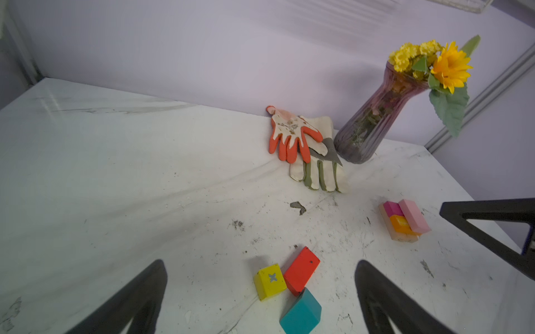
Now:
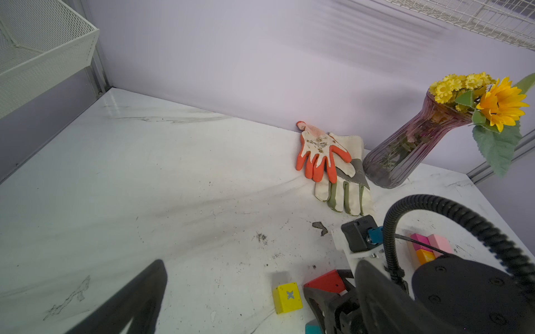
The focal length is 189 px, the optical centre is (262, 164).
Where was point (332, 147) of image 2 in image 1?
[303, 128]
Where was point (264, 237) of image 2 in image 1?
[241, 224]
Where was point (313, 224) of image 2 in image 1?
[290, 204]
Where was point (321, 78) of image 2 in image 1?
[287, 58]
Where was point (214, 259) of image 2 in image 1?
[185, 254]
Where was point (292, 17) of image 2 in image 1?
out of view
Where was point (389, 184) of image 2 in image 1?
[359, 159]
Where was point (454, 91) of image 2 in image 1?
[410, 58]
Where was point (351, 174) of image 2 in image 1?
[324, 153]
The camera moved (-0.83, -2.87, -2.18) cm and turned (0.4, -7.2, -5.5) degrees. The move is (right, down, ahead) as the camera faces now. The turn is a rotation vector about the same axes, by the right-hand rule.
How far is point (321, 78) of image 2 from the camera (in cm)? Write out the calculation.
Same point in image 1: (287, 58)
Lens distortion: small, but non-square pixels can throw off triangulation
Estimated depth ~ 47.1 cm
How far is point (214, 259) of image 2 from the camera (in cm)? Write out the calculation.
Same point in image 1: (185, 254)
Lens distortion: small, but non-square pixels can throw off triangulation
Estimated depth ~ 29.0 cm
